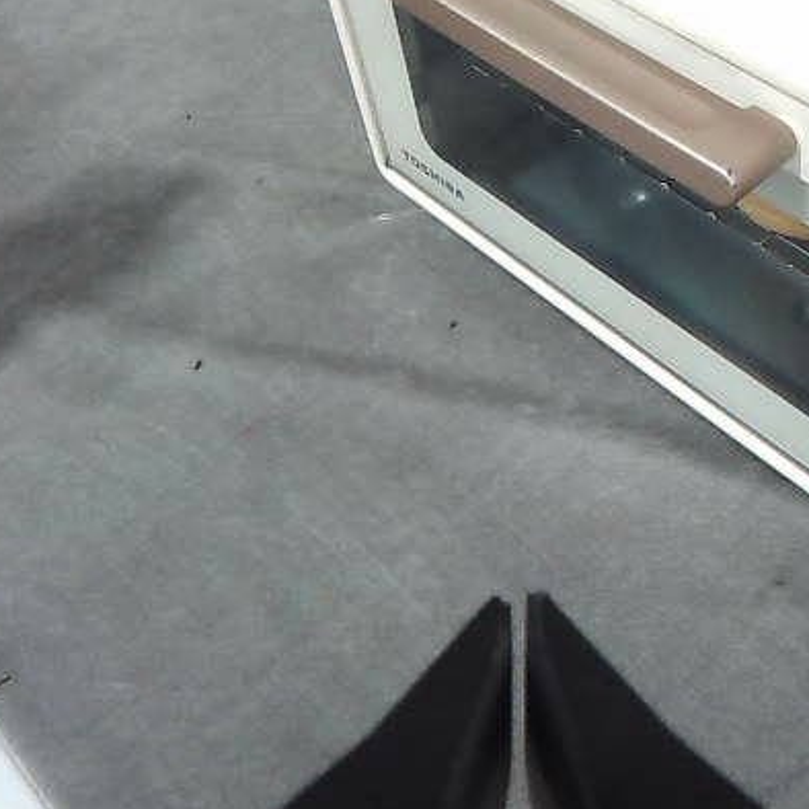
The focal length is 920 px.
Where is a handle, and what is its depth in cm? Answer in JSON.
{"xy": [717, 148], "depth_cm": 23.8}
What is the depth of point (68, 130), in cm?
54.0
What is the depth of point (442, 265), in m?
0.47
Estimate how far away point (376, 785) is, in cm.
7.7
